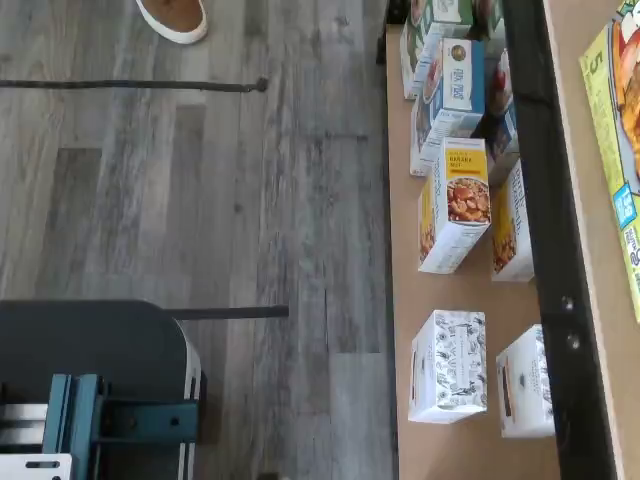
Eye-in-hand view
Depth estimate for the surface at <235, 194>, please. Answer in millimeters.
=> Around 1068 mm.
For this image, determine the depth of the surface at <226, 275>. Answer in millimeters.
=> I'd say 1021 mm.
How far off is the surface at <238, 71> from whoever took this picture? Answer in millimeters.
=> That's 1153 mm.
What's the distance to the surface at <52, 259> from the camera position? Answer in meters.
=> It's about 1.029 m away.
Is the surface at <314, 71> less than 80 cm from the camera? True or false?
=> false
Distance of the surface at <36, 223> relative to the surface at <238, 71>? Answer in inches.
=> Roughly 18.0 in in a straight line.
